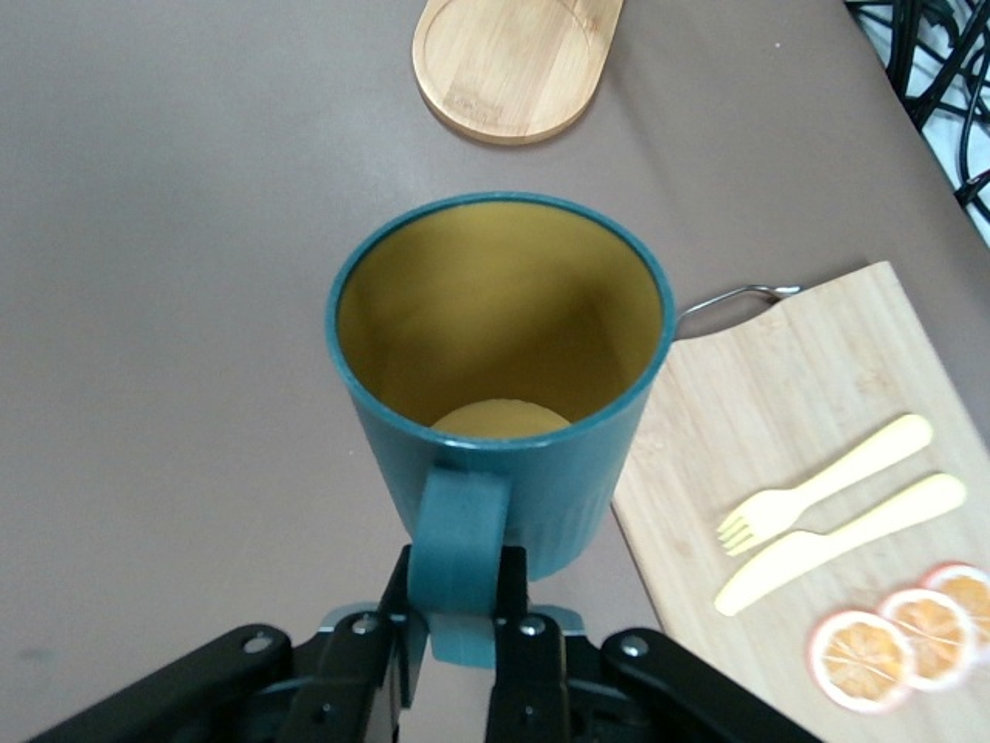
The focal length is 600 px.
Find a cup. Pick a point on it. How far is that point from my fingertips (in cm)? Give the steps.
Where the fingertips would meet: at (462, 604), depth ≈ 16.4 cm
Cup: at (505, 404), depth ≈ 23.5 cm
Ahead = object depth - fingertip depth = 23.5 - 16.4 = 7.1 cm
Right of the fingertips ≈ 1.2 cm
Down from the fingertips ≈ -5.2 cm
Total distance = √(ahead² + right² + down²) = √(7.1² + 1.2² + (-5.2)²) = 8.9 cm
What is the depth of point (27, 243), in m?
0.401
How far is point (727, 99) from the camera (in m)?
0.445
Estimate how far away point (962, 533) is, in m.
0.377
